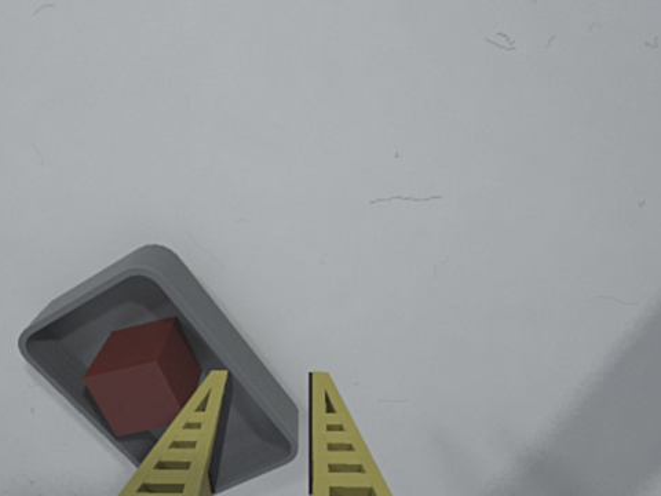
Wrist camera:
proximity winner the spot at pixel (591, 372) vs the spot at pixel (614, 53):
The spot at pixel (614, 53)
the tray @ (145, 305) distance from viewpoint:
8.2 inches
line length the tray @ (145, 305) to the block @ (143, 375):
1.4 inches
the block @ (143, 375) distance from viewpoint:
7.3 inches
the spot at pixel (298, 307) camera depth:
8.5 inches
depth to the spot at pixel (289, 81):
6.9 inches
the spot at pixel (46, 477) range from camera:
10.0 inches
